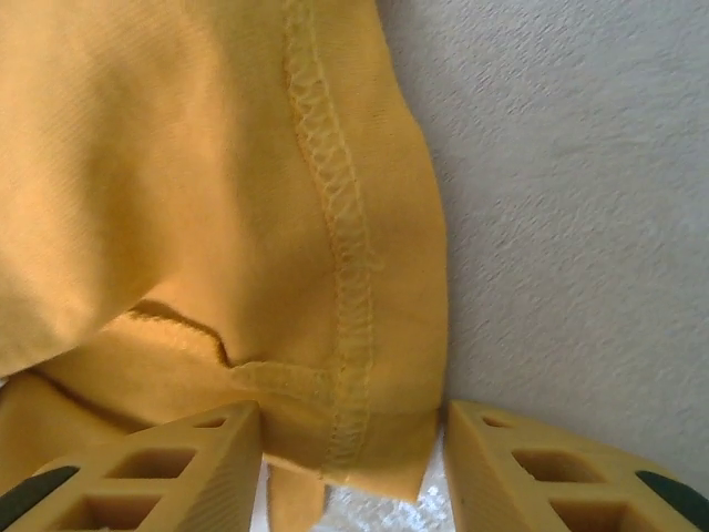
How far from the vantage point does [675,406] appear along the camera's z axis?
0.07 metres

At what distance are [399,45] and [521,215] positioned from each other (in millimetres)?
38

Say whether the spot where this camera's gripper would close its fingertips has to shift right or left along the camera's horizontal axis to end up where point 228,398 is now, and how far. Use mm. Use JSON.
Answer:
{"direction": "left", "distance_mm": 28}

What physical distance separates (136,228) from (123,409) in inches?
2.05

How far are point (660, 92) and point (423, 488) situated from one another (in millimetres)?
89

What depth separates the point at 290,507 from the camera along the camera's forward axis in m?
0.11

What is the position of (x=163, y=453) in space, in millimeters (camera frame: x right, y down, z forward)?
(-32, 32, 72)

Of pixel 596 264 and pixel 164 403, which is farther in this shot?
pixel 164 403

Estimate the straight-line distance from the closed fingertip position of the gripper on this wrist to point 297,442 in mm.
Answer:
13

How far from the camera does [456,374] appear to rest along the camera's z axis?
0.292ft

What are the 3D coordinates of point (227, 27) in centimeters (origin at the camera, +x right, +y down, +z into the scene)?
(-1.9, -3.5, 6.5)

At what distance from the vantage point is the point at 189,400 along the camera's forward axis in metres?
0.10

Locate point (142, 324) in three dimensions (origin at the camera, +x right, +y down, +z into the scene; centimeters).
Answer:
(-4.8, 1.4, 10.0)

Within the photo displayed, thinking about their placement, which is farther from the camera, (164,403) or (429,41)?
(164,403)

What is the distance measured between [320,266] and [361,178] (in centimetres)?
1.8

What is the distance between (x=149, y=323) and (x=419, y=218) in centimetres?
6.6

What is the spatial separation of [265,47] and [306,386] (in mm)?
64

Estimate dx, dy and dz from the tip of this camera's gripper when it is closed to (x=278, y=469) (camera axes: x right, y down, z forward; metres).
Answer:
(-0.018, 0.015, 0.009)

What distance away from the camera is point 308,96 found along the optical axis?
0.241 feet

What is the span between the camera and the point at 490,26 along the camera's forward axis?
73mm

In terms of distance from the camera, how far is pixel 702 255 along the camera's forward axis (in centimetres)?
6.6

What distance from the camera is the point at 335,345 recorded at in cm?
8.8

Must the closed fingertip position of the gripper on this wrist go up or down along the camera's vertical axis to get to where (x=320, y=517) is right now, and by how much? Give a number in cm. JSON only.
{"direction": "down", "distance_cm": 3.3}

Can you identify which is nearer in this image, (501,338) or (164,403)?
(501,338)

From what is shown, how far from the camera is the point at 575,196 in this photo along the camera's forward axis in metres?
0.07
